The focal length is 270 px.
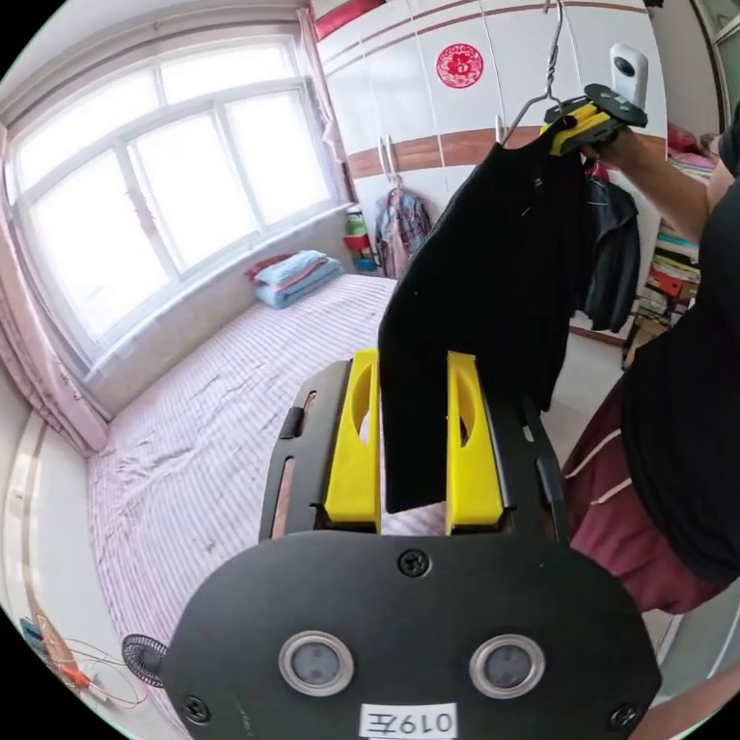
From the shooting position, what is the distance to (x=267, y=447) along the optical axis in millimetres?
1272

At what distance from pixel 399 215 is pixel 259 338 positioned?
1660 millimetres

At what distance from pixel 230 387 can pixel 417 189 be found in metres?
2.304

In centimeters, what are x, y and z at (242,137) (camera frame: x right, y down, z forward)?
(-146.8, -242.8, 210.9)

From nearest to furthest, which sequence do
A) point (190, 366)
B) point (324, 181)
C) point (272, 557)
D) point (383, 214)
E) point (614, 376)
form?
point (272, 557)
point (614, 376)
point (190, 366)
point (383, 214)
point (324, 181)

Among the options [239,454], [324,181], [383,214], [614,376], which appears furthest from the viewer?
[324,181]

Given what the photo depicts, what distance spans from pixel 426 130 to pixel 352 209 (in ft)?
4.826

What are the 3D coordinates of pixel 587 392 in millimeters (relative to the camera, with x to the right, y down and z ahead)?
(1580, 186, 1594)

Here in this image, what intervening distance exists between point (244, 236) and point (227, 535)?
284.0cm

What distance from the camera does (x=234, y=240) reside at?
2.604m

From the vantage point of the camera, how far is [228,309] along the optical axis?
2507 mm

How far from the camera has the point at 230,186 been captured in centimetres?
233.0

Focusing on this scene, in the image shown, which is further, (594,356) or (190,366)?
(190,366)

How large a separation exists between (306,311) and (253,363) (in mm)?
614

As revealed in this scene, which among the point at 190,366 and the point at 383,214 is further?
the point at 383,214

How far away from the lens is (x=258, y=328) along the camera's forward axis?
219.6 cm

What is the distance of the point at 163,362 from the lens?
2.187 meters

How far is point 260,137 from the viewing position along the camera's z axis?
2228 mm

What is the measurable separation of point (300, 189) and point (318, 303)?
1.762m

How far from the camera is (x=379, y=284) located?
7.064ft

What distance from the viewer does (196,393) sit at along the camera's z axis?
178.5 centimetres

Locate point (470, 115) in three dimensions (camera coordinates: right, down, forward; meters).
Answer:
(0.678, -1.881, 1.372)

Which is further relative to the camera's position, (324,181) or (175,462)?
(324,181)
